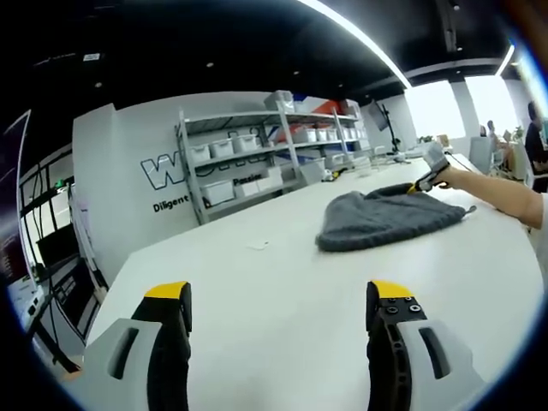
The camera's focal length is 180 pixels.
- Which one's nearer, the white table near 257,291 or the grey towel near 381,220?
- The white table.
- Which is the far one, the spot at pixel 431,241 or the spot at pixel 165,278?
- The spot at pixel 165,278.
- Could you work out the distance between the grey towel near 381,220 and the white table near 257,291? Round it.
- 29 centimeters.
